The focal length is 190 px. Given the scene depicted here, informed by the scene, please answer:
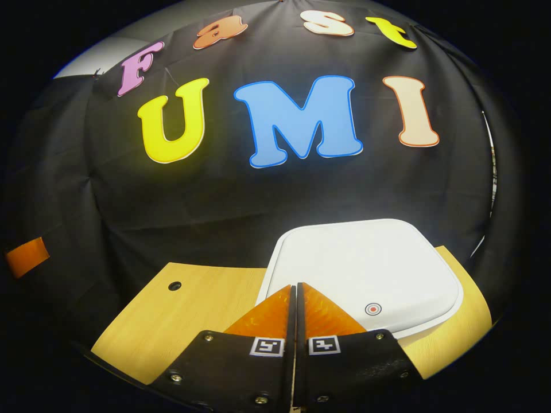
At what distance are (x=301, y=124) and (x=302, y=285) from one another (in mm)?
449

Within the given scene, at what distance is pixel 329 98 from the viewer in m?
0.407

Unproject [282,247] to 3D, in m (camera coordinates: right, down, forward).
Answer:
(0.009, 0.068, 0.262)

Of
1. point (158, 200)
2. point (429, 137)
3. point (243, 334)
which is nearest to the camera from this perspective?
point (243, 334)

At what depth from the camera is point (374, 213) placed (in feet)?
1.699

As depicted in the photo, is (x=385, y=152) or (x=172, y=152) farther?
(x=172, y=152)

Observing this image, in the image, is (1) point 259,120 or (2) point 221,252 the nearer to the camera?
(1) point 259,120

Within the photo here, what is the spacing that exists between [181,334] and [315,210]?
1.832 ft

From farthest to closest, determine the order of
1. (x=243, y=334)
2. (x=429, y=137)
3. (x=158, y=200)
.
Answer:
(x=158, y=200) → (x=429, y=137) → (x=243, y=334)

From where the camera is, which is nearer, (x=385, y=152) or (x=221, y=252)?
(x=385, y=152)

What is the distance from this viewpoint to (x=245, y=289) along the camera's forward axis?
47.9 centimetres

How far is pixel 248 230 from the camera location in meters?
0.585

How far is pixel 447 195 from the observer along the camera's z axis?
0.439 m

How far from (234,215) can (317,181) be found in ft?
0.912

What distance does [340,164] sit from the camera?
47.6cm

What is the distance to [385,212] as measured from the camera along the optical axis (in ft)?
1.675

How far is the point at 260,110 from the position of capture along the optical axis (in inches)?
17.38

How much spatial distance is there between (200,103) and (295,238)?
516mm

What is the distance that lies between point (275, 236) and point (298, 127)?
0.379m

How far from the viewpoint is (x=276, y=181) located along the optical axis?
0.515m

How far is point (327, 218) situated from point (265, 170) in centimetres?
24.5

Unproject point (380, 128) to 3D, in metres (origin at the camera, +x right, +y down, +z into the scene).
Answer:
(0.289, -0.255, 0.416)

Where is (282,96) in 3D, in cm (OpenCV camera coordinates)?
(1.0, -34.2, 41.9)
